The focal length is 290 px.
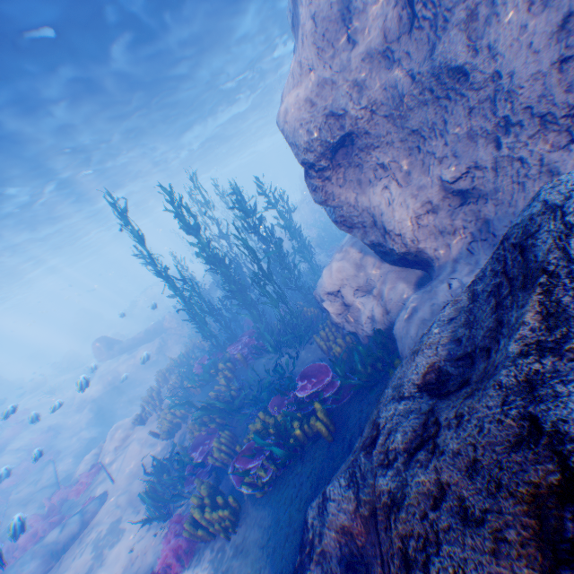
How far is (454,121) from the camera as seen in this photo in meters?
5.38

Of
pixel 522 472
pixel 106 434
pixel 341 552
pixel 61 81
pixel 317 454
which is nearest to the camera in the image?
pixel 522 472

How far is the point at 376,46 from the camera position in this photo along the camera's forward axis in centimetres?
586

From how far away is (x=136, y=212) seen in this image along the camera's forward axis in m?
40.2

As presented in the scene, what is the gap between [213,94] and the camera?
19.2 meters

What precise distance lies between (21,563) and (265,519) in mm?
9308

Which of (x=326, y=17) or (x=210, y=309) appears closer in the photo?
(x=326, y=17)

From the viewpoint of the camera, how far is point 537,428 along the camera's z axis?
1856 mm

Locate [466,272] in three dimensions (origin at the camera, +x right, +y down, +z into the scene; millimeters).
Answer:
(3500, -288, 5586)

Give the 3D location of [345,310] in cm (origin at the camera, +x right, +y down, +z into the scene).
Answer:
(173, 70, 843)

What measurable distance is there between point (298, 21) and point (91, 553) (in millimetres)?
15941

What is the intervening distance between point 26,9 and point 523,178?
1211 centimetres

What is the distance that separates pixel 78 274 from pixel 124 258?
49.8ft

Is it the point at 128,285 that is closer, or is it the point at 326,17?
the point at 326,17

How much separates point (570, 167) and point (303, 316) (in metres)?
8.65

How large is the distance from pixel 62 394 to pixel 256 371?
2359cm

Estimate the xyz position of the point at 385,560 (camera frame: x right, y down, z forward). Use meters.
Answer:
(0.94, 2.61, 2.73)

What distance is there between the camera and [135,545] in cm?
799

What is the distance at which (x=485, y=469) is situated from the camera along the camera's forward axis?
2.07m

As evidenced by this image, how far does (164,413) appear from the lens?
468 inches

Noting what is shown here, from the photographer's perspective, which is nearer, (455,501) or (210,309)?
(455,501)

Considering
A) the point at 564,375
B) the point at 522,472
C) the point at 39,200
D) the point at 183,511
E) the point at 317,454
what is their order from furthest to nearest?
the point at 39,200 → the point at 183,511 → the point at 317,454 → the point at 564,375 → the point at 522,472

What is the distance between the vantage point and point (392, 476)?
2.98 metres
